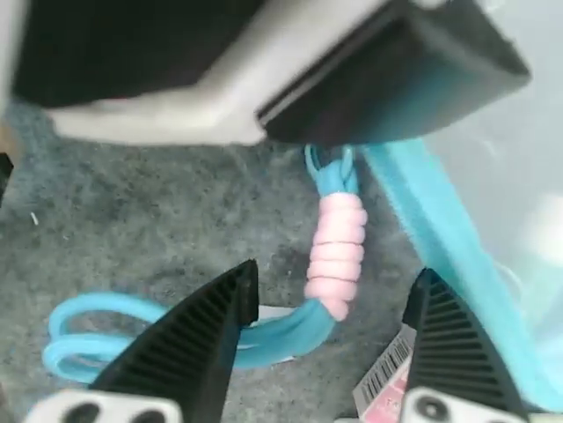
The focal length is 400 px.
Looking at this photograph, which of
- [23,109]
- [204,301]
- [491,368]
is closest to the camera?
[491,368]

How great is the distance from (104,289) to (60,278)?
15 millimetres

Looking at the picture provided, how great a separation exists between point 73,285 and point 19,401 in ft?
0.169

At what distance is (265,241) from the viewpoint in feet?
0.464

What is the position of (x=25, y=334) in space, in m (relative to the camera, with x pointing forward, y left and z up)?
(0.143, 0.095, -0.044)

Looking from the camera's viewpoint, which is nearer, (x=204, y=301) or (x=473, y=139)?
(x=204, y=301)

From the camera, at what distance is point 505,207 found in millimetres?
144

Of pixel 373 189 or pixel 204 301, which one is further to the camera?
pixel 373 189

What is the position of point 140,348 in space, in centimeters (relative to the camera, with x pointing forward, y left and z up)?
(8.9, 3.3, -3.1)

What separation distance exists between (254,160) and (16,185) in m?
0.080

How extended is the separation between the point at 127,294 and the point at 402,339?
4.01 inches

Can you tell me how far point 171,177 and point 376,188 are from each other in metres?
0.071

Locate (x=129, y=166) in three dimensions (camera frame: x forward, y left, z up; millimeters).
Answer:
(134, 54, 15)

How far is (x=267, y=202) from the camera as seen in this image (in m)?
0.139

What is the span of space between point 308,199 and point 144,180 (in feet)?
0.185

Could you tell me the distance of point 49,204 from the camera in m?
0.135

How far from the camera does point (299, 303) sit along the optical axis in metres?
0.147

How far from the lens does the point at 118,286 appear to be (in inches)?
5.58

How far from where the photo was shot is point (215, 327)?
0.100 m

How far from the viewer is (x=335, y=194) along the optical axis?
127 millimetres

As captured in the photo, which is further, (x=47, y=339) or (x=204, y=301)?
(x=47, y=339)

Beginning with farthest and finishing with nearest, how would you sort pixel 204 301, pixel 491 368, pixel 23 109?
pixel 23 109
pixel 204 301
pixel 491 368

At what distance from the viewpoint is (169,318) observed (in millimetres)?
99
